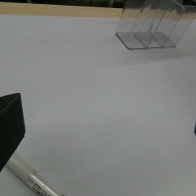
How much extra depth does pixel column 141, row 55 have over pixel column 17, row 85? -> roughly 10.8 centimetres
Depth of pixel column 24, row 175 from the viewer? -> roughly 15.4 centimetres
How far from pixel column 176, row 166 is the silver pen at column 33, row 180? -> roughly 14.9 centimetres
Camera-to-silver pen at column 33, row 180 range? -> roughly 15.1 centimetres
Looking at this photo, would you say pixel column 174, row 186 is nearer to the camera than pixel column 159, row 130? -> yes
